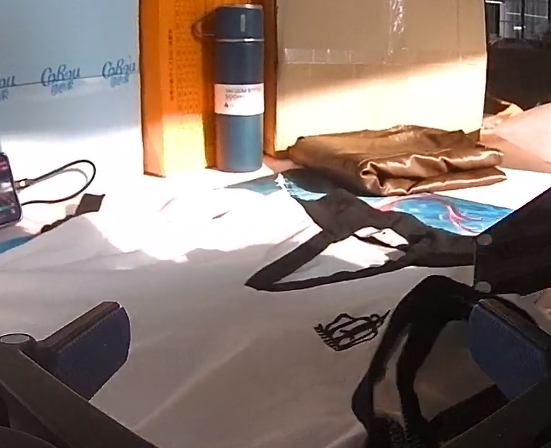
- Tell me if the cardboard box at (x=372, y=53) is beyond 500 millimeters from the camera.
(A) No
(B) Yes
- (B) Yes
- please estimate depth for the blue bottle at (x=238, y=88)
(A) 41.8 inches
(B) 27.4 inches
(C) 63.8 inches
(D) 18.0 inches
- (B) 27.4 inches
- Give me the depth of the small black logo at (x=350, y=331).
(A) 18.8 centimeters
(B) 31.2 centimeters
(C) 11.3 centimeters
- (B) 31.2 centimeters
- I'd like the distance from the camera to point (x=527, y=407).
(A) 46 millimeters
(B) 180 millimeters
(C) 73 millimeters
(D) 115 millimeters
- (C) 73 millimeters
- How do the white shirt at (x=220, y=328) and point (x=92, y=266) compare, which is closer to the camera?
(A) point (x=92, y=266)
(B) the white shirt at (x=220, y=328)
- (B) the white shirt at (x=220, y=328)
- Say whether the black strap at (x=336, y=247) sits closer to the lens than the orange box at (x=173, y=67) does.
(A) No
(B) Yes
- (B) Yes
